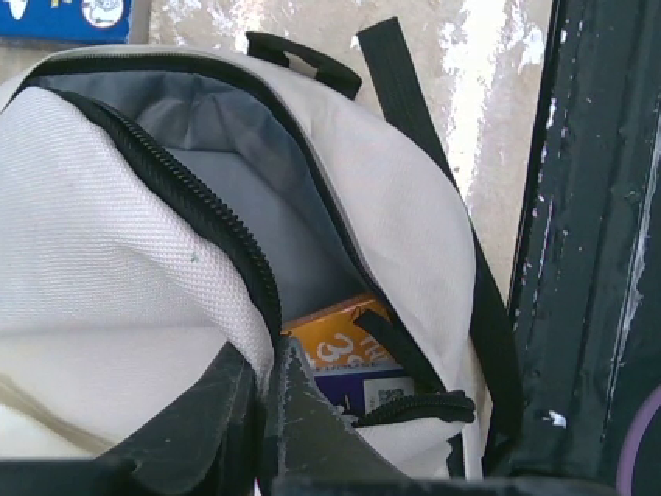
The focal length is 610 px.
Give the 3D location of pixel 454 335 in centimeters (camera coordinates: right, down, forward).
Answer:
(5.5, 3.9, 27.2)

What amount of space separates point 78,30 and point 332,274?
195 millimetres

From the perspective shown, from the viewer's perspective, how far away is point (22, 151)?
0.145 m

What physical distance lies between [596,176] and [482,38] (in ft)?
0.335

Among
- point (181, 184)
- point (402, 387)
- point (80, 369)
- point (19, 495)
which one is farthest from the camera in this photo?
point (402, 387)

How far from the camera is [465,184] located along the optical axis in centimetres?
35.5

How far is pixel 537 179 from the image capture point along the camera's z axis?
354 mm

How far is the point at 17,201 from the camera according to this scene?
5.82 inches

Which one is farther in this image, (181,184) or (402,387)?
(402,387)

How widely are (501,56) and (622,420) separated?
220 mm

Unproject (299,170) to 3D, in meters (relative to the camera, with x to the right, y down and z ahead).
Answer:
(-0.016, -0.040, 0.314)

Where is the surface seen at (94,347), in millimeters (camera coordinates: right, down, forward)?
(-63, 26, 158)

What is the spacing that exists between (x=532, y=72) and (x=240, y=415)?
1.042ft

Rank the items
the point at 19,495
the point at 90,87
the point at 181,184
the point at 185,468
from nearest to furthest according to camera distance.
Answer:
1. the point at 19,495
2. the point at 185,468
3. the point at 181,184
4. the point at 90,87

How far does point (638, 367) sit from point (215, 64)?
0.290m

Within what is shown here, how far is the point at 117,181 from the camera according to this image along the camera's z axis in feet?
0.433

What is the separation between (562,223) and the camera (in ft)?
1.157

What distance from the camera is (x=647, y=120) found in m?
0.348

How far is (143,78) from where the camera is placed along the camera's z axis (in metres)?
0.318

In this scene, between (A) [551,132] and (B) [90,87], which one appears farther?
(A) [551,132]

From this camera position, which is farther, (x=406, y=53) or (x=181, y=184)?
(x=406, y=53)

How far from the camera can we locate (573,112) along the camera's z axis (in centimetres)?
35.1

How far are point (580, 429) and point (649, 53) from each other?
0.217 meters
